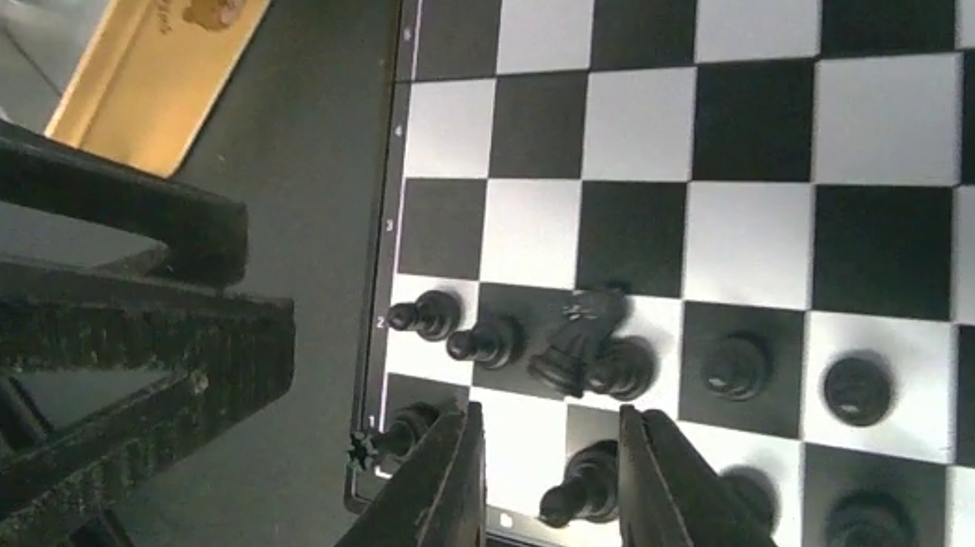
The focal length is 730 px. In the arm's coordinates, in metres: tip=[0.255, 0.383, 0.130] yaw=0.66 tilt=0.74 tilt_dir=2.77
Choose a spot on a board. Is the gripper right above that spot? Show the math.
Board: pixel (771, 71)
Spot straight below the gripper: (716, 387)
Error right in the image ≈ 0.018 m
Error up in the image ≈ 0.080 m
Image right, in the arm's axes = (cos(yaw), sin(yaw)) = (cos(0.66), sin(0.66)) = (0.790, 0.613)
Image up, in the arm's axes = (-sin(yaw), cos(yaw)) = (-0.613, 0.790)
Move = error right × image right + error up × image up = 0.018 × (0.790, 0.613) + 0.080 × (-0.613, 0.790) = (-0.035, 0.074) m
Target = tip + move = (0.255, 0.383) + (-0.035, 0.074) = (0.220, 0.457) m
Length of the move = √((-0.035)² + 0.074²) = 0.082 m
Lined up (within 0.02 m)? 0.082 ≥ 0.02, so no
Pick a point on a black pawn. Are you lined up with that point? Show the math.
Black pawn: pixel (858, 387)
Spot straight below the gripper: (716, 387)
Error right in the image ≈ 0.033 m
Error up in the image ≈ 0.001 m
Image right, in the arm's axes = (cos(yaw), sin(yaw)) = (cos(0.66), sin(0.66)) = (0.790, 0.613)
Image up, in the arm's axes = (-sin(yaw), cos(yaw)) = (-0.613, 0.790)
Move = error right × image right + error up × image up = 0.033 × (0.790, 0.613) + 0.001 × (-0.613, 0.790) = (0.025, 0.021) m
Target = tip + move = (0.255, 0.383) + (0.025, 0.021) = (0.280, 0.404) m
Length of the move = √(0.025² + 0.021²) = 0.033 m
Lined up (within 0.02 m)? 0.033 ≥ 0.02, so no
